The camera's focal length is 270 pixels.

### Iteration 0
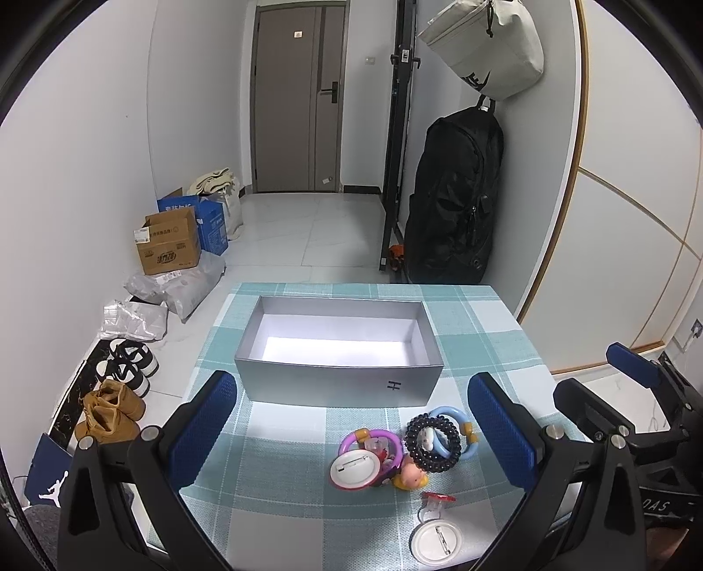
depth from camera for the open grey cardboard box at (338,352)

About 12.1 inches.

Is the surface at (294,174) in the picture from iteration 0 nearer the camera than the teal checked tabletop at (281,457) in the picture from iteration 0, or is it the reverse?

I'd say the teal checked tabletop at (281,457) in the picture from iteration 0.


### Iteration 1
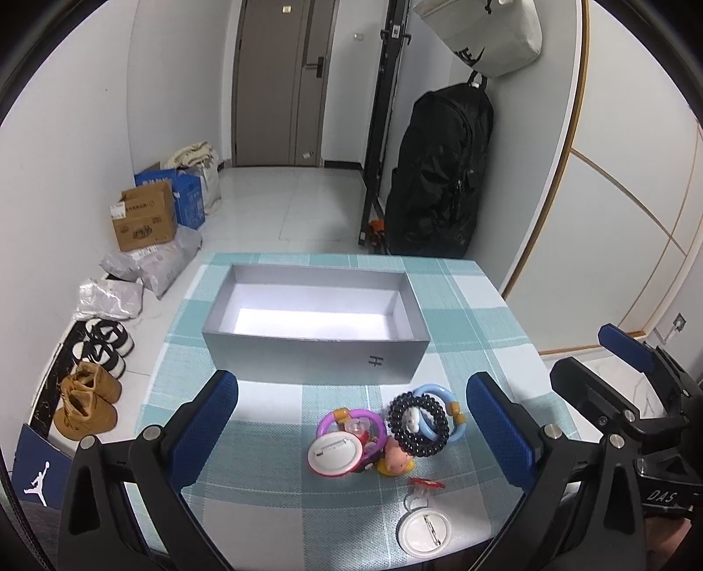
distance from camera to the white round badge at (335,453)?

It's roughly 6.6 inches from the lens.


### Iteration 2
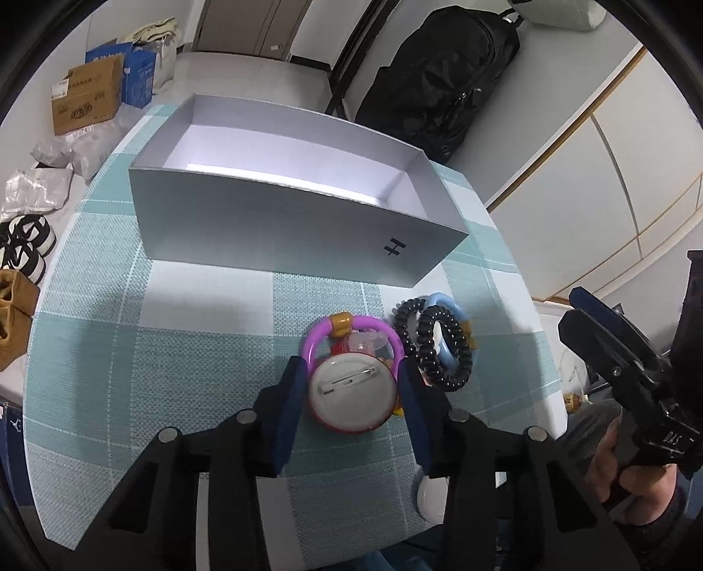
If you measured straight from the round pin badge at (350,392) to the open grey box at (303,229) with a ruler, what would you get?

3.1 inches or so.

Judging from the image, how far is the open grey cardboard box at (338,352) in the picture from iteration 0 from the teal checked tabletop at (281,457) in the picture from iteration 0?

I'd say 5.5 inches.

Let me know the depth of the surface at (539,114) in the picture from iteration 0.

Its depth is about 12.4 inches.


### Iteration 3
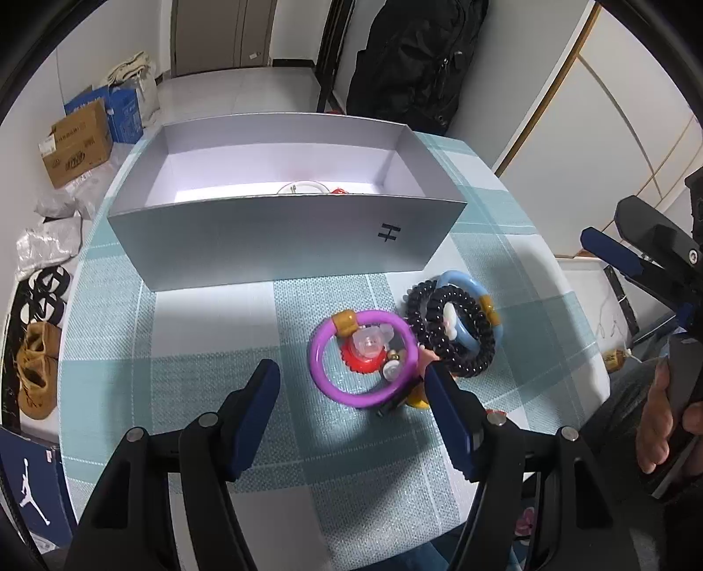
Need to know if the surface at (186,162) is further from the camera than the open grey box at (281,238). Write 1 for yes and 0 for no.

1

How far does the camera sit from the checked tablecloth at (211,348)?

It's 4.9 inches away.

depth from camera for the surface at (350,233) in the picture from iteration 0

65.5 inches.

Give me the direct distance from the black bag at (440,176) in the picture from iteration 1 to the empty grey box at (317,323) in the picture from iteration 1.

It comes to 15.1 inches.

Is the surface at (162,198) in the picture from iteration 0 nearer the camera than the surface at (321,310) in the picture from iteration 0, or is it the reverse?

The surface at (321,310) in the picture from iteration 0, I think.

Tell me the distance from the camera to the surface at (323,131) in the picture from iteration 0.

Somewhere near 82.0 inches.

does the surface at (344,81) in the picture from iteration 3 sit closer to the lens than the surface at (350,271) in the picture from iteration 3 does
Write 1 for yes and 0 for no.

0

